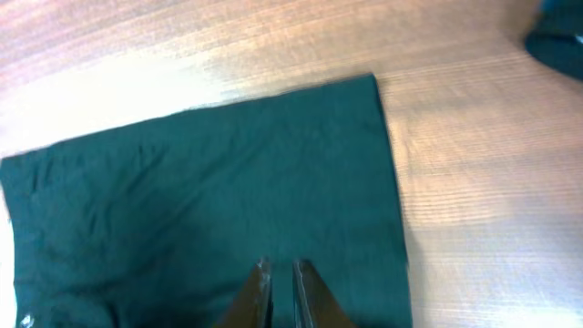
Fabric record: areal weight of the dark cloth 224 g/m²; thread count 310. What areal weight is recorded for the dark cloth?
224 g/m²
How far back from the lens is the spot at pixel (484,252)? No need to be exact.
about 25 centimetres
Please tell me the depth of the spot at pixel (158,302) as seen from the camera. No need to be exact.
about 33 centimetres
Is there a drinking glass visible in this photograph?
No, there is not.
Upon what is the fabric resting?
The fabric is resting on a wooden surface.
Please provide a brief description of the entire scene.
A dark, bluish-black cloth lies spread over a light wooden surface. The dark tips of a gripper appear at the bottom edge, and part of another dark object is visible in the upper right corner.
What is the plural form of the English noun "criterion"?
Criteria
